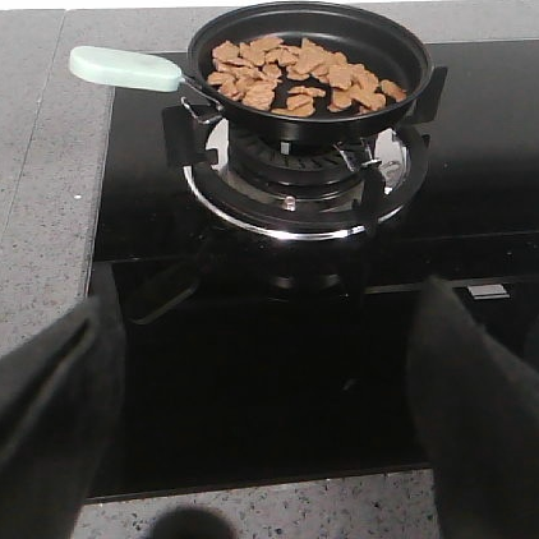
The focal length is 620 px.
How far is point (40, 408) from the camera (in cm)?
8.2
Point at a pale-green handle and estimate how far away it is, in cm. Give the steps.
Location: (97, 65)
Opposite edges: (70, 61), (181, 77)
Span in the image = √((181 - 70)² + (77 - 61)²) = 112 px
Physical span ≈ 6.1 cm
Distance from the camera = focal length × physical span / span in the image = 620 × 6.1 / 112 = 33.8 cm
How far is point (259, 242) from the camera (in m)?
0.411
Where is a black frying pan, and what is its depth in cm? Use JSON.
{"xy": [373, 41], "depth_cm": 46.3}
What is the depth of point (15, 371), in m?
0.083
